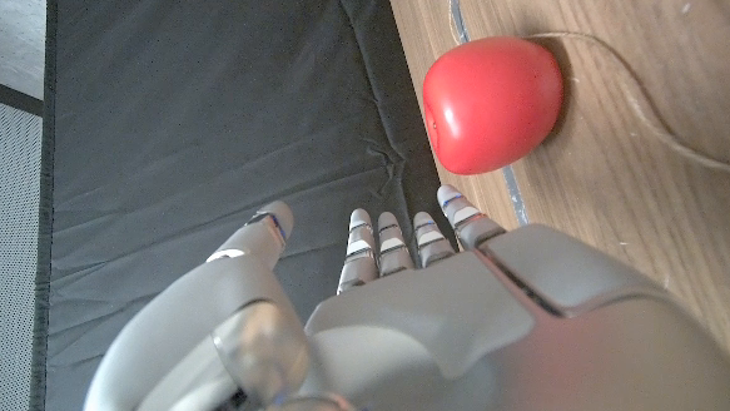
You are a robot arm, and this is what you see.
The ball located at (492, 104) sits 149 millimeters from the camera.
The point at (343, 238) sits 500 millimeters from the camera.
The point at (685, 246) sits 116 millimeters from the camera.
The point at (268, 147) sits 554 millimeters from the camera.
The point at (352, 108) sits 546 millimeters from the camera.
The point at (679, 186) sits 112 millimeters from the camera.
